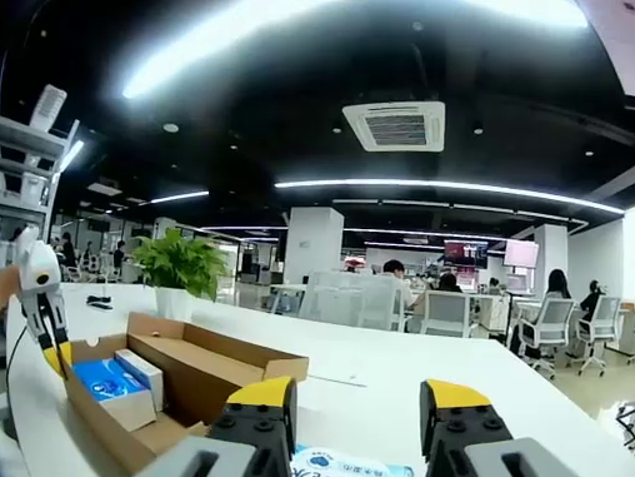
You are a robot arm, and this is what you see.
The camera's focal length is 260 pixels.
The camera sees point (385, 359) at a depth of 0.7 metres.
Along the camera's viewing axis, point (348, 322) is 1.2 metres out.
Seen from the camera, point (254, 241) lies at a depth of 5.4 metres.
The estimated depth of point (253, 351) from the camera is 0.4 metres.
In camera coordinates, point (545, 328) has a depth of 1.9 metres.
